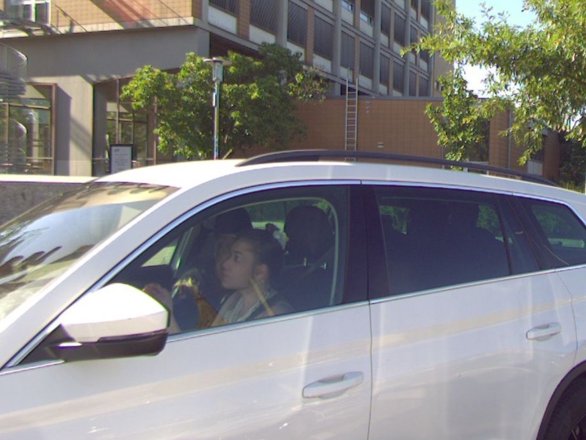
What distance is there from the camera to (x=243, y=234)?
2100 mm

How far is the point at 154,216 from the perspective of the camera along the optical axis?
81.0 inches

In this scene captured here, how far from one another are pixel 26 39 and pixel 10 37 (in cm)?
79

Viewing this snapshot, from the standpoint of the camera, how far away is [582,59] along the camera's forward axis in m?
7.37

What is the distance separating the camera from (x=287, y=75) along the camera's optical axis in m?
27.5

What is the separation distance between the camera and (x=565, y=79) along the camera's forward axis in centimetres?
792

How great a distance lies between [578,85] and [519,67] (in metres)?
2.11

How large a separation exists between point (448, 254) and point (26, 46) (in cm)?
3272

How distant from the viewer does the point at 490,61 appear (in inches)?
313

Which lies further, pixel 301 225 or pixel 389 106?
pixel 389 106

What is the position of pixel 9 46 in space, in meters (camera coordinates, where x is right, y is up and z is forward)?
(-12.87, 7.74, 32.53)

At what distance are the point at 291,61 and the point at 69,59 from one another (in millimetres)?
10441

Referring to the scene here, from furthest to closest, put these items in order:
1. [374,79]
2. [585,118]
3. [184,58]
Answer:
[374,79] > [184,58] > [585,118]

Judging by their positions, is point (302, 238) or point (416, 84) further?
point (416, 84)

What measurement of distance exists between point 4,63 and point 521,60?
99.5 feet

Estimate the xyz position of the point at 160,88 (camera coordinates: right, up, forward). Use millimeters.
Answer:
(-4724, 4631, 24909)

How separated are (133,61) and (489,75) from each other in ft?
74.5

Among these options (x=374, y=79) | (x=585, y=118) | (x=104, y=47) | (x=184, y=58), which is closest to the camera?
(x=585, y=118)

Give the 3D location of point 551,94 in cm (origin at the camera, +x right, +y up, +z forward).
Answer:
(348, 163, 840)

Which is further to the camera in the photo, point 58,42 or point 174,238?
point 58,42

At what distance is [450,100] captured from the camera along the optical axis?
69.9 feet

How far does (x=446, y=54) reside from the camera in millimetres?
7418

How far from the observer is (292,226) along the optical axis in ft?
7.80
